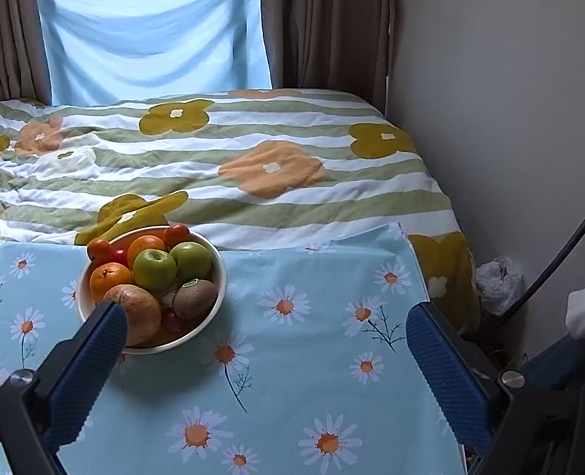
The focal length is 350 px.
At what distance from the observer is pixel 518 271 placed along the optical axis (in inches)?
30.06

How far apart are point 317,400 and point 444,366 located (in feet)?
0.936

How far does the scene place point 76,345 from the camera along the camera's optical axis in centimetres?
8.6

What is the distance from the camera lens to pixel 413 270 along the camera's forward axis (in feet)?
1.535

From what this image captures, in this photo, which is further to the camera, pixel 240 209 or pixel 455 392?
pixel 240 209

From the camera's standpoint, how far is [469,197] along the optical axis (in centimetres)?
97.7

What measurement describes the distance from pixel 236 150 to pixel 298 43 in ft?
2.300

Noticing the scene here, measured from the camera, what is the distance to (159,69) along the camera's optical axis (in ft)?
4.615

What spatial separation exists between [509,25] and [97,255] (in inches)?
40.27

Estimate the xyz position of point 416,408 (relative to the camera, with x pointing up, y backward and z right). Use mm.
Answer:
(-193, -335, 141)

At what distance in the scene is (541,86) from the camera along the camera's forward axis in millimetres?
591

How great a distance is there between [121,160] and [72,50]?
2.879 ft

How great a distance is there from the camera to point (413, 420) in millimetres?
324

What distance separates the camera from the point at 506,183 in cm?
79.2

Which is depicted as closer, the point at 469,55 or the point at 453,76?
the point at 469,55

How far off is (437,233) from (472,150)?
1.248ft

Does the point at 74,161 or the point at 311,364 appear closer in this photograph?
the point at 311,364

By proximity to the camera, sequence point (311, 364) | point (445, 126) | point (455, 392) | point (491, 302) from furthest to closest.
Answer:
1. point (445, 126)
2. point (491, 302)
3. point (311, 364)
4. point (455, 392)

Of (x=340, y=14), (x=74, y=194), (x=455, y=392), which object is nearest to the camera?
(x=455, y=392)

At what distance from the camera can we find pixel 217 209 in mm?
803

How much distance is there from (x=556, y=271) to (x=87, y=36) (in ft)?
6.473

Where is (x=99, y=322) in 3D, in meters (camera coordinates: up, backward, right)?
(-0.029, -0.099, -0.063)

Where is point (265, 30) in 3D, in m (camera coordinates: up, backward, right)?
(0.892, -1.292, -0.101)
